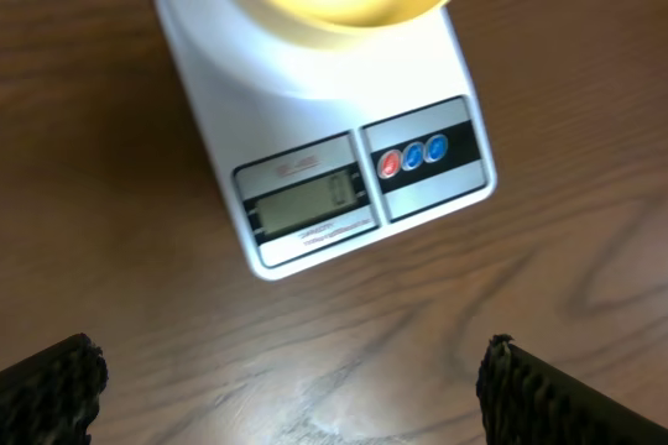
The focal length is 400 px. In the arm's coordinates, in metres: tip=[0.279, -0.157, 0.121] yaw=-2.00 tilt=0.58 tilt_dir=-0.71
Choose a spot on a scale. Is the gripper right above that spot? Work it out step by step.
Scale: pixel (345, 135)
Spot straight below the gripper: (253, 305)
Offset right in the image ~ 0.046 m
Offset up in the image ~ 0.091 m
Image right, in the arm's axes = (cos(yaw), sin(yaw)) = (cos(-2.00), sin(-2.00)) = (-0.416, -0.909)
Image up, in the arm's axes = (-sin(yaw), cos(yaw)) = (0.909, -0.416)
Move = offset right * image right + offset up * image up = 0.046 * (-0.416, -0.909) + 0.091 * (0.909, -0.416) = (0.064, -0.080) m
Goal = tip + move = (0.279, -0.157) + (0.064, -0.080) = (0.343, -0.237) m
Length of the move = sqrt(0.064**2 + (-0.080)**2) = 0.102 m
Lined up (within 0.02 m)? 0.102 >= 0.02, so no
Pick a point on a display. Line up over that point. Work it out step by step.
Display: pixel (323, 197)
Spot straight below the gripper: (253, 305)
Offset right in the image ~ 0.035 m
Offset up in the image ~ 0.059 m
Image right, in the arm's axes = (cos(yaw), sin(yaw)) = (cos(-2.00), sin(-2.00)) = (-0.416, -0.909)
Image up, in the arm's axes = (-sin(yaw), cos(yaw)) = (0.909, -0.416)
Move = offset right * image right + offset up * image up = 0.035 * (-0.416, -0.909) + 0.059 * (0.909, -0.416) = (0.039, -0.056) m
Goal = tip + move = (0.279, -0.157) + (0.039, -0.056) = (0.318, -0.213) m
Length of the move = sqrt(0.039**2 + (-0.056)**2) = 0.068 m
Lined up already (within 0.02 m)? 0.068 >= 0.02, so no
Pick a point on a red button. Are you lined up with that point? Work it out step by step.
Red button: pixel (389, 166)
Spot straight below the gripper: (253, 305)
Offset right in the image ~ 0.072 m
Offset up in the image ~ 0.077 m
Image right, in the arm's axes = (cos(yaw), sin(yaw)) = (cos(-2.00), sin(-2.00)) = (-0.416, -0.909)
Image up, in the arm's axes = (-sin(yaw), cos(yaw)) = (0.909, -0.416)
Move = offset right * image right + offset up * image up = 0.072 * (-0.416, -0.909) + 0.077 * (0.909, -0.416) = (0.040, -0.097) m
Goal = tip + move = (0.279, -0.157) + (0.040, -0.097) = (0.319, -0.254) m
Length of the move = sqrt(0.040**2 + (-0.097)**2) = 0.105 m
Lined up (within 0.02 m)? 0.105 >= 0.02, so no
